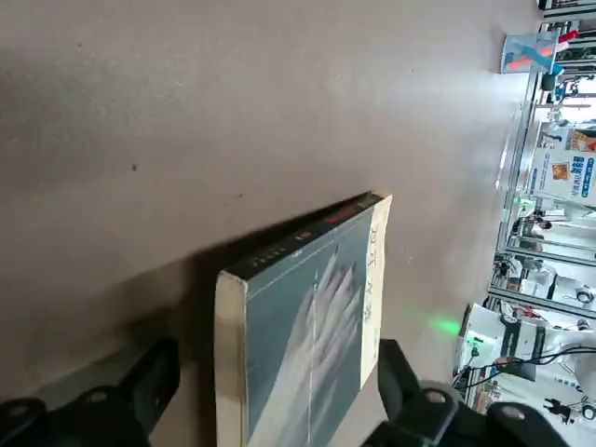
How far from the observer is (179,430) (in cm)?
17.1

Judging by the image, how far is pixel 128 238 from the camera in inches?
5.18

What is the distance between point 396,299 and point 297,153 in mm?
287

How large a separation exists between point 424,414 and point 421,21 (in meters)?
0.36

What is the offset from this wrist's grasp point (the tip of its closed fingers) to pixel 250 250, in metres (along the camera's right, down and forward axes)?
(-0.018, -0.039, 0.035)

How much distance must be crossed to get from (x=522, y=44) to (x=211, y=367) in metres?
0.92

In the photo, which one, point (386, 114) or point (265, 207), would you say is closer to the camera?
point (265, 207)

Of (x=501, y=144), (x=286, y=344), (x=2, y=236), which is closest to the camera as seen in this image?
(x=2, y=236)

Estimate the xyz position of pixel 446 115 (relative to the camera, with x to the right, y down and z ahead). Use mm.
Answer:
(196, -152, 479)

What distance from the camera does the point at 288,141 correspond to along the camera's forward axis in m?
0.20

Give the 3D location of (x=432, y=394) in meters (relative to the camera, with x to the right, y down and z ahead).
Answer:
(0.036, 0.045, 0.097)

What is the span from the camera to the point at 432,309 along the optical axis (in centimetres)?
64.6

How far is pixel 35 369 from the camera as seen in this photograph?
113 millimetres

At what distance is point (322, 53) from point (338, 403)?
238 millimetres

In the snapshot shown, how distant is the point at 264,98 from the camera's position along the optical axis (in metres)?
0.18

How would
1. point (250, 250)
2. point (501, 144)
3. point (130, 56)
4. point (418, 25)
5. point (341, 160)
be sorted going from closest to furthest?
point (130, 56) → point (250, 250) → point (341, 160) → point (418, 25) → point (501, 144)

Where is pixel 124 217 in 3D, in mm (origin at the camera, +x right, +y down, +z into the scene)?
(-63, -4, 128)

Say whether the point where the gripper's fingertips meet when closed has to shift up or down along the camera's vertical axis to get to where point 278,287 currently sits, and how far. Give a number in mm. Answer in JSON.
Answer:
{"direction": "up", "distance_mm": 26}

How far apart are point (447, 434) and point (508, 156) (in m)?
1.51

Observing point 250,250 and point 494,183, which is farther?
point 494,183

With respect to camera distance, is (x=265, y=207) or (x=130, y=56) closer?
(x=130, y=56)

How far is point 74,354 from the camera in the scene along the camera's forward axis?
0.12 metres

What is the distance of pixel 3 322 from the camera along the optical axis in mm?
103

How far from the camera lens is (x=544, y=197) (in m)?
1.14

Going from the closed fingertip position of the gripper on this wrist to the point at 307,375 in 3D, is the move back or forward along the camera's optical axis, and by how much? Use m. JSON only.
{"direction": "forward", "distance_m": 0.046}

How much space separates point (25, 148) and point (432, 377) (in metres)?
0.87

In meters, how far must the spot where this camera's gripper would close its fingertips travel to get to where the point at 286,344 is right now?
0.01
